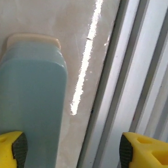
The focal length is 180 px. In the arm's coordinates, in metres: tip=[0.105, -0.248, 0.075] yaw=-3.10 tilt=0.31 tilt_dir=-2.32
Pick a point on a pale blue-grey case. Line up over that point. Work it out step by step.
Pale blue-grey case: pixel (33, 101)
Spot straight below the gripper: (54, 96)
Gap right in the picture: about -0.019 m
Gap up in the picture: about 0.021 m (measured parallel to the ground, though from here the point appears below the landing spot)
Picture right, in the arm's axes = (cos(yaw), sin(yaw)) = (cos(-3.10), sin(-3.10)) = (-0.999, -0.042)
Picture up, in the arm's axes = (-sin(yaw), cos(yaw)) = (0.042, -0.999)
Move = gap right * picture right + gap up * picture up = -0.019 * (-0.999, -0.042) + 0.021 * (0.042, -0.999) = (0.020, -0.020) m
Goal = tip + move = (0.105, -0.248) + (0.020, -0.020) = (0.125, -0.268) m
Length of the move = sqrt(0.020^2 + (-0.020)^2) = 0.028 m
Lined up already (within 0.02 m)? 0.028 >= 0.02, so no
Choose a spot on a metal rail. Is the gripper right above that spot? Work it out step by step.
Metal rail: pixel (142, 79)
Spot straight below the gripper: (54, 96)
Gap right in the picture: about 0.085 m
Gap up in the picture: about 0.011 m
Picture right, in the arm's axes = (cos(yaw), sin(yaw)) = (cos(-3.10), sin(-3.10)) = (-0.999, -0.042)
Picture up, in the arm's axes = (-sin(yaw), cos(yaw)) = (0.042, -0.999)
Move = gap right * picture right + gap up * picture up = 0.085 * (-0.999, -0.042) + 0.011 * (0.042, -0.999) = (-0.084, -0.015) m
Goal = tip + move = (0.105, -0.248) + (-0.084, -0.015) = (0.021, -0.263) m
Length of the move = sqrt((-0.084)^2 + (-0.015)^2) = 0.085 m
Lined up (within 0.02 m)? 0.085 >= 0.02, so no
